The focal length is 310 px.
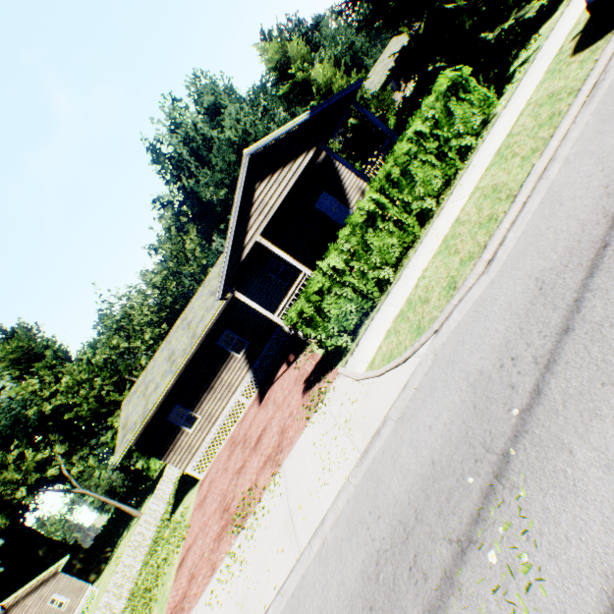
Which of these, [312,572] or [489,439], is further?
[312,572]

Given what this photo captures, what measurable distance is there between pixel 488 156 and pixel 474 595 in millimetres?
9371

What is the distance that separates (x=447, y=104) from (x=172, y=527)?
77.0 ft

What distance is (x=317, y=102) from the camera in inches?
840

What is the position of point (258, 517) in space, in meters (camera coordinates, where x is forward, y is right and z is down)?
(8.22, -1.27, 5.54)

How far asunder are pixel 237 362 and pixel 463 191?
558 inches

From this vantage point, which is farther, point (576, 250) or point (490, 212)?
point (490, 212)

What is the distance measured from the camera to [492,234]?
6.17 m

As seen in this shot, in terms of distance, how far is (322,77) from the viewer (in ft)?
64.6

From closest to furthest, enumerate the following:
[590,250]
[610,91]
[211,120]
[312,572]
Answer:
[590,250]
[312,572]
[610,91]
[211,120]

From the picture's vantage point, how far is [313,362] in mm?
11915

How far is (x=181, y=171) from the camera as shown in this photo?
179 feet

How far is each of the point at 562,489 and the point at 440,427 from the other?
1.74 m

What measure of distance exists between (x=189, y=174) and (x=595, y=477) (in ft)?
199

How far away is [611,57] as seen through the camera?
6.36m

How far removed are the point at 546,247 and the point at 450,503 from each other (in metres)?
3.97

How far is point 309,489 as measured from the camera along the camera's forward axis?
6699 mm

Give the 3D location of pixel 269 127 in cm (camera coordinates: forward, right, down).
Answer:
(4605, -546, -2621)

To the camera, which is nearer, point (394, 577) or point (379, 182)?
point (394, 577)

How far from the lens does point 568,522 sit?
2710 millimetres

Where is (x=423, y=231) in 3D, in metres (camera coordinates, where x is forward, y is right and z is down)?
(9.85, 3.64, -2.35)

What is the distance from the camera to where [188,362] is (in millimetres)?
17733

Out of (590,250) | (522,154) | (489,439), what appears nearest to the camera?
(489,439)
